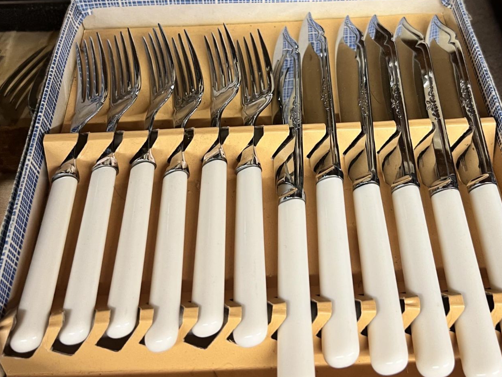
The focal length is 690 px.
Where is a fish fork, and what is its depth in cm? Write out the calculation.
Position in the image: (173, 205)
Opposite edges: (159, 349), (187, 33)
Apparent size = √((187 - 159)² + (349 - 33)²) = 317 px
Actual size ≈ 16.3 cm
Depth = focal length · actual size / apparent size = 690 · 16.3 / 317 = 35.5 cm
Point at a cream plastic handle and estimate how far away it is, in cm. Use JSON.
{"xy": [296, 303], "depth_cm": 32.6}
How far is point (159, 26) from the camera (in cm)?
47.3
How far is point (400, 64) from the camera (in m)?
0.432
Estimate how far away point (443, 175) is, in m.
0.369
